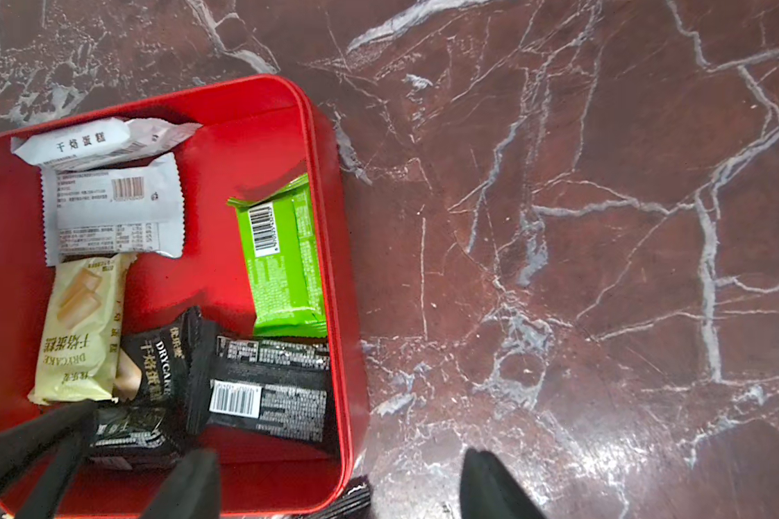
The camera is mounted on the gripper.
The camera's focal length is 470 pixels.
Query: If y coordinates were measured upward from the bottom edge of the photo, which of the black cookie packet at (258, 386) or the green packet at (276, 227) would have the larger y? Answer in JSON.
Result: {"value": "the green packet"}
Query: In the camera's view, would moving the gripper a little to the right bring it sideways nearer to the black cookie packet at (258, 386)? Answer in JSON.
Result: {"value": "no"}
